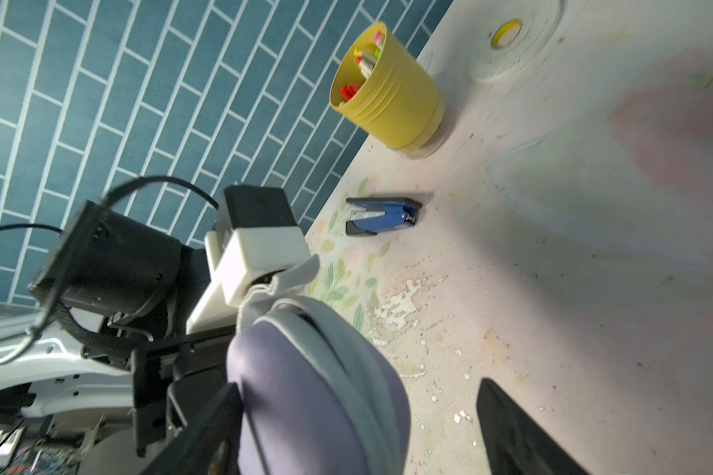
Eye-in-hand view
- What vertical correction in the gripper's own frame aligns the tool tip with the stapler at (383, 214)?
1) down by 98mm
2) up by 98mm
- 1) down by 98mm
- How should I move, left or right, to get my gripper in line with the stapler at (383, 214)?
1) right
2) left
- 1) right
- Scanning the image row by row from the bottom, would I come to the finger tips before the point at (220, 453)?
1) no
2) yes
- 1) no
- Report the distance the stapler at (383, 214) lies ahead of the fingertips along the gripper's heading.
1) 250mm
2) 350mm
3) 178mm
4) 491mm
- 2) 350mm
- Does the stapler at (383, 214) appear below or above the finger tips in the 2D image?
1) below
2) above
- 2) above
